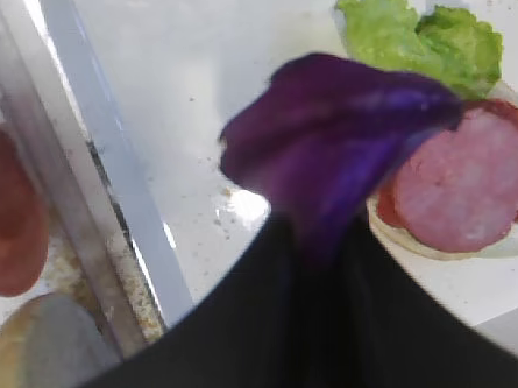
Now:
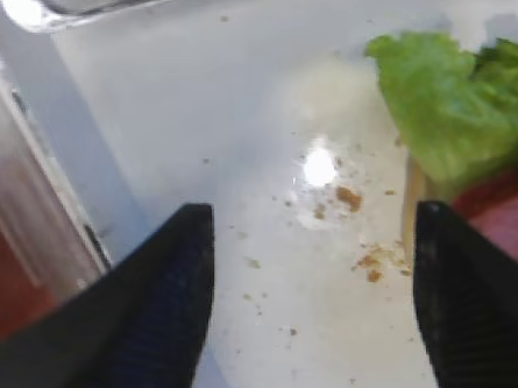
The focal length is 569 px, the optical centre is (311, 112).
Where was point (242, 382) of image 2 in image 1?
hidden
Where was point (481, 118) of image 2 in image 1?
[423, 57]
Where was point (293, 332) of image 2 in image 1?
hidden
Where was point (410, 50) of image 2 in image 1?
[370, 4]
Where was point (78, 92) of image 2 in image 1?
[94, 33]
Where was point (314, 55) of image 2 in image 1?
[292, 13]
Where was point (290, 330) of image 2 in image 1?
hidden
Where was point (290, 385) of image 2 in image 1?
hidden
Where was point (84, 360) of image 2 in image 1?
on the gripper
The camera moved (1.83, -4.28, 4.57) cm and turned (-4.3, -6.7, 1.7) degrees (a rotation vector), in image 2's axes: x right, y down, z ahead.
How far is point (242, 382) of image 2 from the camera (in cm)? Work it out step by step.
Same point in image 1: hidden, so can't triangulate
Depth ≈ 23.7 cm
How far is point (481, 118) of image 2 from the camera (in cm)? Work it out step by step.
Same point in image 1: (423, 57)
Lens distortion: small
With the camera's turn undone = (423, 57) rotated by (4.3, 6.7, -1.7) degrees = (493, 7)
Parallax in y = 7 − 118 = -111 px
Pixels from centre = 7 − 112 = -105 px
Depth = (focal length × move down − pixels from centre × move ahead) ÷ parallax = (569 × (-4.28) − (-105) × 4.57) ÷ (-111) = (-2435.32 − (-479.85)) ÷ (-111) = -1955.47 ÷ (-111) = 17.6 cm
